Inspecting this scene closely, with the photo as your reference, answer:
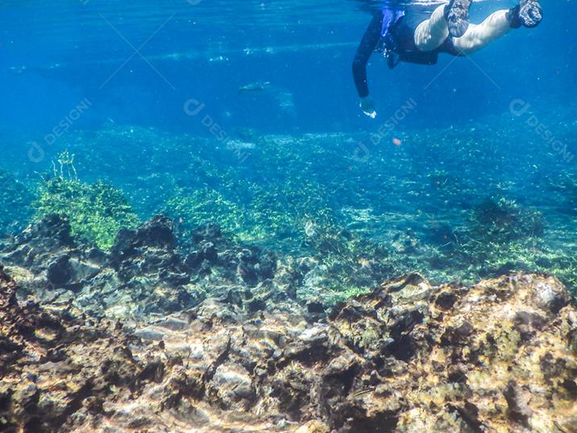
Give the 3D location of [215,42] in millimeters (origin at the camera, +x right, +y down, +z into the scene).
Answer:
(-9383, -22647, 54380)

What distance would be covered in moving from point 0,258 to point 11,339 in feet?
23.7

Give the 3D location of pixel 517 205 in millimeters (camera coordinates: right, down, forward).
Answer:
(8648, -426, 15543)

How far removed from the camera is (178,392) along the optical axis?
4816mm

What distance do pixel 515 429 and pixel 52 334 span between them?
20.2ft

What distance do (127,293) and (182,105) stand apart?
5712cm

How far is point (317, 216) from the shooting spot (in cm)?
1535

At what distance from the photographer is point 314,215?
15635 mm

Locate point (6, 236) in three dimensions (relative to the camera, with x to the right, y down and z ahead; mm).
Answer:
(-9786, 697, 14832)

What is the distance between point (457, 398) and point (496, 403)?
333 millimetres

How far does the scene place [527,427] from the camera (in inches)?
139

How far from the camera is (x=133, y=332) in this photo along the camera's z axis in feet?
23.8

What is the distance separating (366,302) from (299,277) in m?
4.98

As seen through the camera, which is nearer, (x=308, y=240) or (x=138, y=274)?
(x=138, y=274)

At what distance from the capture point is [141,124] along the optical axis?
49303 millimetres

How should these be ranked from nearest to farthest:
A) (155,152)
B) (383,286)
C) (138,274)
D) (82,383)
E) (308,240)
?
1. (82,383)
2. (383,286)
3. (138,274)
4. (308,240)
5. (155,152)

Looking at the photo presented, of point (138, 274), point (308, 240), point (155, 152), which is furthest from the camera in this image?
point (155, 152)

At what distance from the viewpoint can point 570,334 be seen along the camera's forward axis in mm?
4015

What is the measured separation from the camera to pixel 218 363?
5.89m

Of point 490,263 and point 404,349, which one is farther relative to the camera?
point 490,263

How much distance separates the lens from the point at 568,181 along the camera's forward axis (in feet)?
64.7

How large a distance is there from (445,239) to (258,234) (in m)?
6.44
